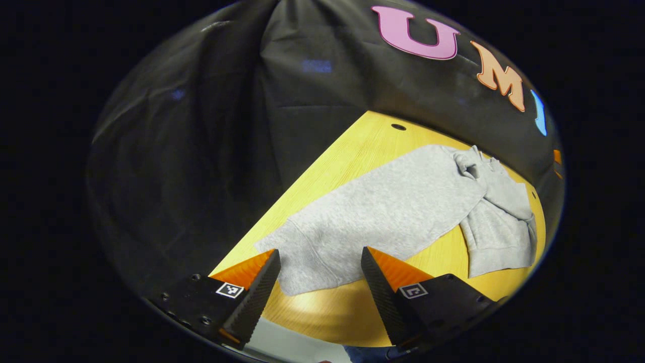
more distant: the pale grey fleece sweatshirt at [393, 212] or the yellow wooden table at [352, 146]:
the yellow wooden table
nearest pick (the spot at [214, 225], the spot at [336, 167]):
the spot at [336, 167]
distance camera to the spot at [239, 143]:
19.9 inches
